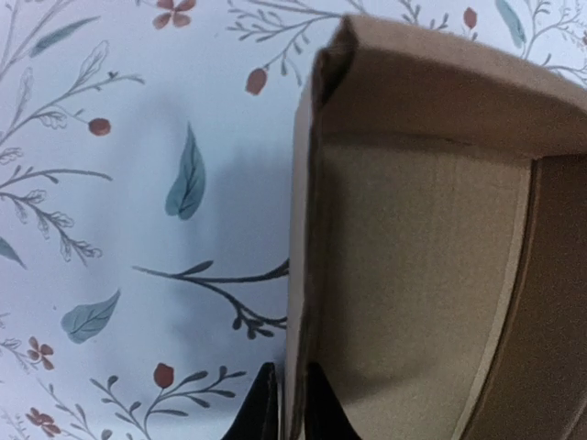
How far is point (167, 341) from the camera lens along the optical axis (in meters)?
0.091

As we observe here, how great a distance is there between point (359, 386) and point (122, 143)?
0.356ft

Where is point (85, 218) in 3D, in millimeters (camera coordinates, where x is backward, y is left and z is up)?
(-84, 64, -1)

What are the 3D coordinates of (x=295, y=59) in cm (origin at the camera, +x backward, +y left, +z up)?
(-8.4, -0.2, 4.6)

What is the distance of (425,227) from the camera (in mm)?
87

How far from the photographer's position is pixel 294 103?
0.280 feet

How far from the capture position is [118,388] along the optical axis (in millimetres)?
92

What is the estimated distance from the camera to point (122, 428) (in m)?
0.095

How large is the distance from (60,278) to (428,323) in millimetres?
125

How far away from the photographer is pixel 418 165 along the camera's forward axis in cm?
8.5

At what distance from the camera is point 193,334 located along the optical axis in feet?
0.301

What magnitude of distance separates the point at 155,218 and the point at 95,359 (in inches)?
2.36

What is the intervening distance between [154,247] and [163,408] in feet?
0.208

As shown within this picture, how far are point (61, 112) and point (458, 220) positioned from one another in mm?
131

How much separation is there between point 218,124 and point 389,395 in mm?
107

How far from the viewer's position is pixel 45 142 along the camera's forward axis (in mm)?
79

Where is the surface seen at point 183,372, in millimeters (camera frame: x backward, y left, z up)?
(-93, 36, -54)

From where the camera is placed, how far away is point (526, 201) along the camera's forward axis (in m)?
0.091
